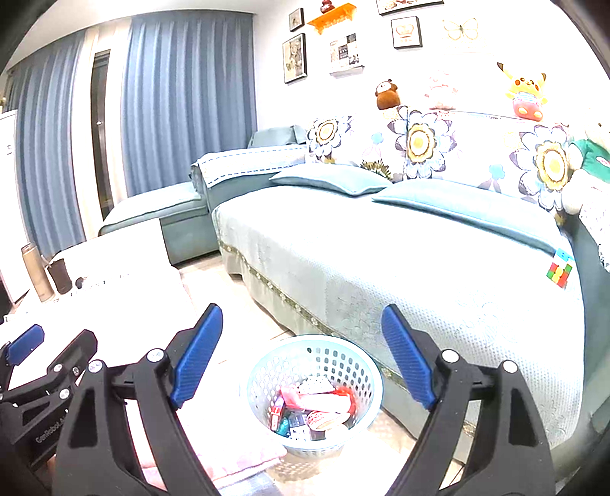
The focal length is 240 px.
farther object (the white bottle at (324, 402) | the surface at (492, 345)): the white bottle at (324, 402)
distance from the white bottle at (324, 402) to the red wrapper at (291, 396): 81mm
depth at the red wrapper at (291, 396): 475mm
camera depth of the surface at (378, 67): 1072mm
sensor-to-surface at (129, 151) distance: 1666mm
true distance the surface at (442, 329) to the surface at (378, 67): 1467mm
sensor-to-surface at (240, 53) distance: 1926mm
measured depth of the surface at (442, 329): 317mm
